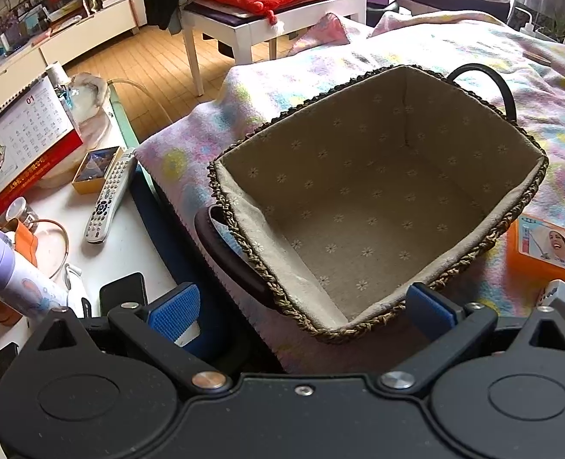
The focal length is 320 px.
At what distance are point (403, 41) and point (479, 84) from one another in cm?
19.8

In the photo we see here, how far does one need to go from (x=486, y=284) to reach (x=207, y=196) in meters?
0.309

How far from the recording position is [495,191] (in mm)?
240

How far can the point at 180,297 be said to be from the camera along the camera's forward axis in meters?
0.116

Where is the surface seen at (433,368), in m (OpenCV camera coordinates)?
(0.033, 0.032, 0.062)

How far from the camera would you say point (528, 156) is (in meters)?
0.194

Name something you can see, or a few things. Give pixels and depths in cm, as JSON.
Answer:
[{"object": "woven basket", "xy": [485, 240], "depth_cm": 16.8}, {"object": "flowered blanket", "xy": [560, 124], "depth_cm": 34.1}]

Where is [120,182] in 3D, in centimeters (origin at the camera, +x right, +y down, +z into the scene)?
(-26.4, -7.3, 47.3)

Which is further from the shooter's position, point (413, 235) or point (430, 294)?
point (413, 235)

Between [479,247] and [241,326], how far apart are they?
0.840ft

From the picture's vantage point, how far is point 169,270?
409mm

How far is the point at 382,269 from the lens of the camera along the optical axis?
0.871 feet

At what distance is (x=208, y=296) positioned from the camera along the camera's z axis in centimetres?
37.2

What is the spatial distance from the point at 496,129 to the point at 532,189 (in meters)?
0.077

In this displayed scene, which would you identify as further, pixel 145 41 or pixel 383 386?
pixel 145 41

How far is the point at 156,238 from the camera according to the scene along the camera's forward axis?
0.438 metres

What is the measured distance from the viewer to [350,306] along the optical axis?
10.02 inches

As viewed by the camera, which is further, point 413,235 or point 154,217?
point 154,217
